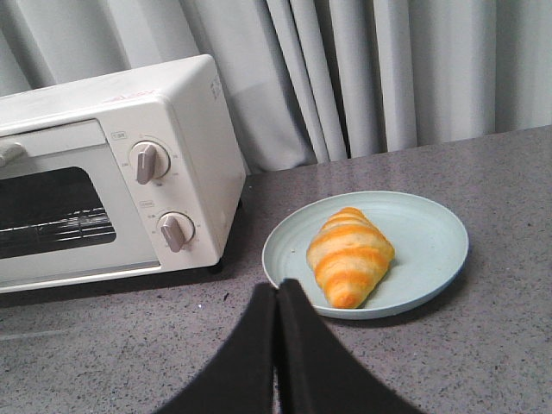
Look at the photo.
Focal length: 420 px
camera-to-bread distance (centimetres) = 38.1
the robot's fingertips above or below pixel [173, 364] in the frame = above
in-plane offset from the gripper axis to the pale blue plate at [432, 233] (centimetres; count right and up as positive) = (16.2, -11.8)
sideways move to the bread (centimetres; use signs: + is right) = 6.7
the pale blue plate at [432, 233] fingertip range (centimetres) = 35.9
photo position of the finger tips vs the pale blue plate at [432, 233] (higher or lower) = lower
